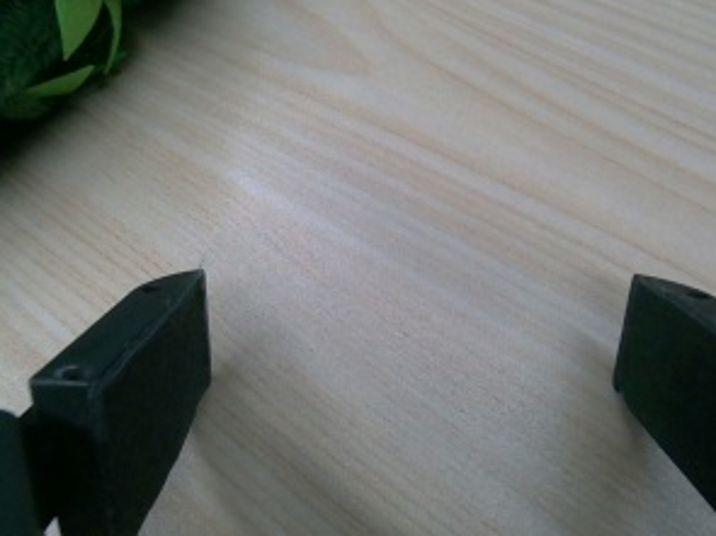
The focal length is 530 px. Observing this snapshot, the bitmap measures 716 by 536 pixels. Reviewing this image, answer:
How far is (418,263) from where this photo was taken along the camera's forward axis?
0.382 ft

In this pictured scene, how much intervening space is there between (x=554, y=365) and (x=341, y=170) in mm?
65

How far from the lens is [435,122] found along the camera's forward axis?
0.136 meters

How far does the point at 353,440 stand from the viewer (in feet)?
0.324

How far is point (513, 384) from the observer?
10.4cm

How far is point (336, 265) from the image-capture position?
116mm

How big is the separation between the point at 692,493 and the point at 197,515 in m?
0.088

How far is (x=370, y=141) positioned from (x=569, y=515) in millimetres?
92

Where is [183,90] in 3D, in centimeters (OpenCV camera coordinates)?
(-4.7, -4.8, 14.1)

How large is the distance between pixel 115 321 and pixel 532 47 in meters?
0.134

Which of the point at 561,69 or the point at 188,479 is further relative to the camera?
the point at 561,69

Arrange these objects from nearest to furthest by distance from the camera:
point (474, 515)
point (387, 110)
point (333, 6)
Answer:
point (474, 515), point (387, 110), point (333, 6)

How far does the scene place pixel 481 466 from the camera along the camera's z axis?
9.6 cm

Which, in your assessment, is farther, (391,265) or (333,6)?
(333,6)

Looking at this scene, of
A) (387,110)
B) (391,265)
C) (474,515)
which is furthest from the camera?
(387,110)

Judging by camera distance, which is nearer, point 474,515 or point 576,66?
point 474,515

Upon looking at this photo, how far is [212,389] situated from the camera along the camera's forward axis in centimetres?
10.4

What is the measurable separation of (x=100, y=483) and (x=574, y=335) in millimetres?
89

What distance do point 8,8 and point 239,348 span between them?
0.291ft

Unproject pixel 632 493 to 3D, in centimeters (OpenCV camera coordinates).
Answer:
(4.9, 4.0, 9.4)

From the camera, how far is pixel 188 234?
0.393 feet

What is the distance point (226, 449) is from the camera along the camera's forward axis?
98mm

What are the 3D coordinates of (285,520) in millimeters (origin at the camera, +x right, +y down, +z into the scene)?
(-13, 44, 92)
